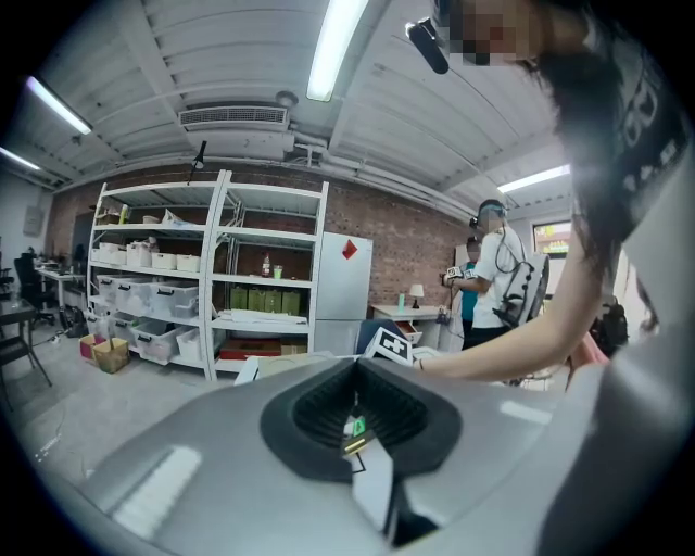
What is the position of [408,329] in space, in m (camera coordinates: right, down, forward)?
(0.704, 0.613, 1.839)

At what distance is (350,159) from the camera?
2.140 m

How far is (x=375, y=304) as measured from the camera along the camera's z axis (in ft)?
8.002

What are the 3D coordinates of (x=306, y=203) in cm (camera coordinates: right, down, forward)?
(-46.0, -80.2, 164.0)

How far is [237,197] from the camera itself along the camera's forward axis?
1442 mm

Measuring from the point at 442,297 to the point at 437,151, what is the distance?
2.417 meters

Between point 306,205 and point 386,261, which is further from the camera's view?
point 386,261

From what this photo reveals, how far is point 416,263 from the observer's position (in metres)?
2.631

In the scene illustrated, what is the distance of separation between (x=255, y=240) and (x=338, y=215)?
3.708 feet

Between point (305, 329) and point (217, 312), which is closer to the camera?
point (305, 329)

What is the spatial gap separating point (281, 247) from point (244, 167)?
1.287 m

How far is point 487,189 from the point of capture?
7.233ft

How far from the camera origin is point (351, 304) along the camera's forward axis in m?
1.621

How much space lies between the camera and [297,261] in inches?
79.38

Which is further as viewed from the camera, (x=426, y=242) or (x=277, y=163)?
(x=426, y=242)

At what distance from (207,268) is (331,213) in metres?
1.621

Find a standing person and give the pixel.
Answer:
[495, 283]

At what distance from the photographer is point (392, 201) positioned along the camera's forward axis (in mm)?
2449
